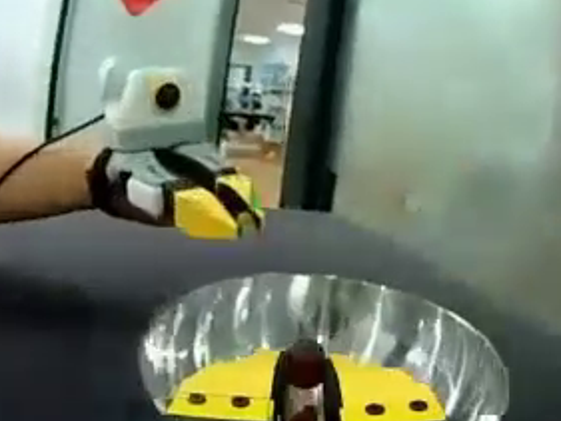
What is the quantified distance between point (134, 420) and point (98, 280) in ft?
0.748

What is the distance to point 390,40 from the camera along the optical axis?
2.517ft

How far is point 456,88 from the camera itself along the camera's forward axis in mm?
617

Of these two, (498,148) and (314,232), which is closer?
(498,148)

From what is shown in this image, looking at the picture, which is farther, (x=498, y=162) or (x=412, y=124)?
(x=412, y=124)

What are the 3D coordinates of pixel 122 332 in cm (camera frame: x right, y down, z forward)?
(-14.5, 11.6, 36.2)

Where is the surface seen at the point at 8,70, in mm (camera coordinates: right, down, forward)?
(-1266, -595, 1575)

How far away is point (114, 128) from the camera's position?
1.045 feet

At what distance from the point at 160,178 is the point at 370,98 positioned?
0.646m

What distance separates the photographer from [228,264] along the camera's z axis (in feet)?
1.853

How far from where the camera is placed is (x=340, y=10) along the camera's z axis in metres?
0.890

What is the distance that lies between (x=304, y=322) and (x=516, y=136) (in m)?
0.430

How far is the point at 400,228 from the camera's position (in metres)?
0.764

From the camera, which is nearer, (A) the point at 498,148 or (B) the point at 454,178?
(A) the point at 498,148

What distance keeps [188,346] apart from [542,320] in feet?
1.585

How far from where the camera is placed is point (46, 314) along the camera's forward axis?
0.355 meters

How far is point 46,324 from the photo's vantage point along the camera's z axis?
0.340 m

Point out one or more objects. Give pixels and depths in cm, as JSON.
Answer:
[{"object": "dark red candy", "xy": [300, 368], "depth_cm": 11.0}]
